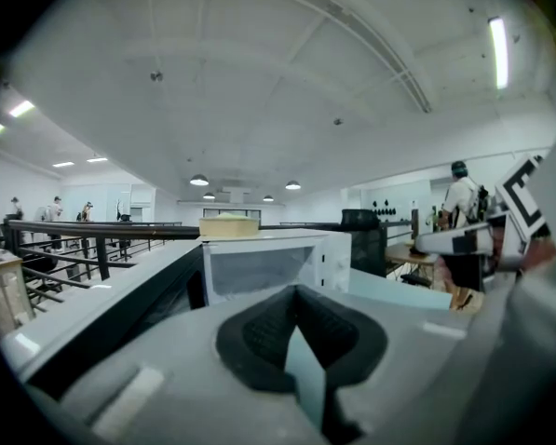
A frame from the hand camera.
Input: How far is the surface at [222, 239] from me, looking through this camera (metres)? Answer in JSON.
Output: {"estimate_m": 0.333}
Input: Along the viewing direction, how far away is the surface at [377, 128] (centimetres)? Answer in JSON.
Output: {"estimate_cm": 279.1}
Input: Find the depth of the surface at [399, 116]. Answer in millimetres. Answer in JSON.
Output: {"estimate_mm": 2243}
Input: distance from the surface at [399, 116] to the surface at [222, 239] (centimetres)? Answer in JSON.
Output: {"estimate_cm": 457.2}
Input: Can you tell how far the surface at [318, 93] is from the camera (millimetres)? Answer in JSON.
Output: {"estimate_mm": 2156}
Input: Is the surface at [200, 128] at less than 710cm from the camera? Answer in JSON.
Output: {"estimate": true}
